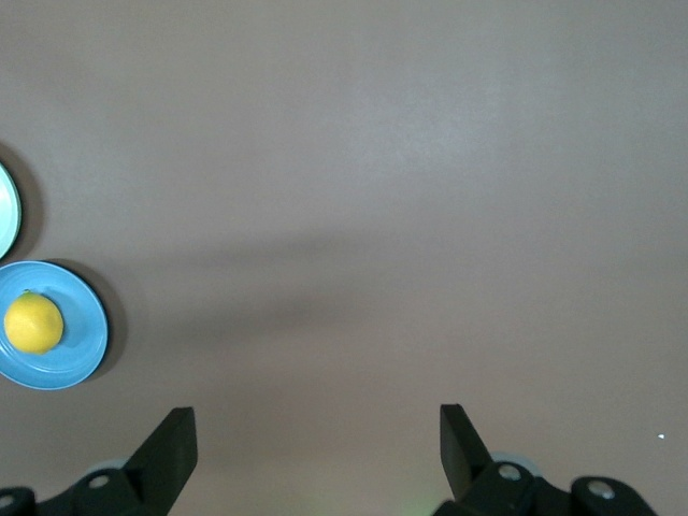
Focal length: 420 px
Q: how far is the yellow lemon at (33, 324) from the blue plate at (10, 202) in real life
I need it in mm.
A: ~178 mm.
